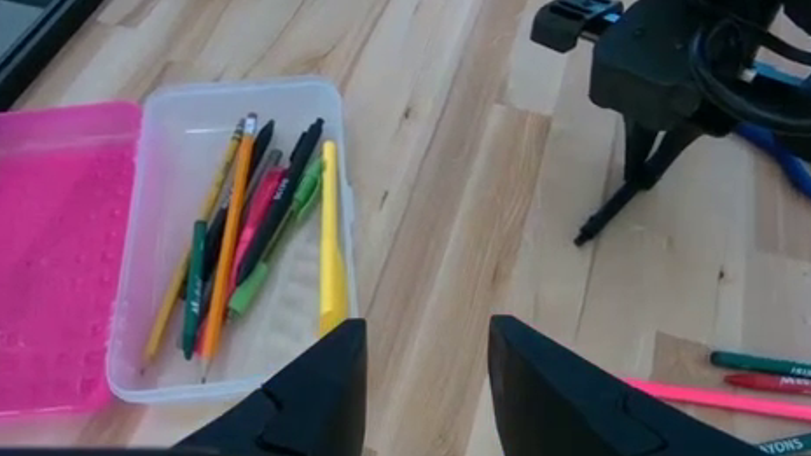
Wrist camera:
If x were measured rightward from the left edge, which of the red crayon @ <757, 381> and the image centre would have the higher x, the object or the centre?
A. the centre
B. the object
=> B.
Would an arrow drawn from the gripper pointing toward the red crayon @ <757, 381> aim to the right or left?
A. left
B. right
=> B.
If the yellow pencil @ <233, 142> were moved across to the opposite side of the gripper, which way would it go in the image, right or left?
A. left
B. right
=> B.
In the camera's view, which direction should the gripper travel to get farther from the yellow pencil @ <233, 142>, left or right?
A. left
B. right
=> B.
